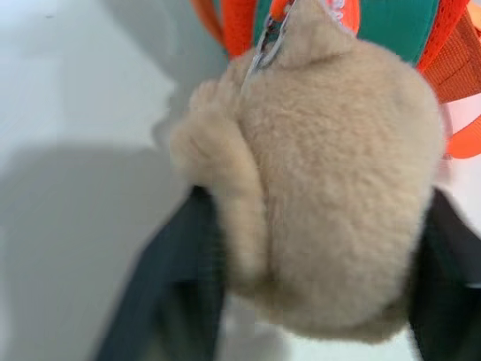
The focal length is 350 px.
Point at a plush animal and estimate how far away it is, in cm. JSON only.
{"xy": [316, 158], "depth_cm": 6.8}
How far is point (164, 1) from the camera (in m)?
0.202
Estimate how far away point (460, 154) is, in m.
0.168
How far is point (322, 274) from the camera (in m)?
0.067
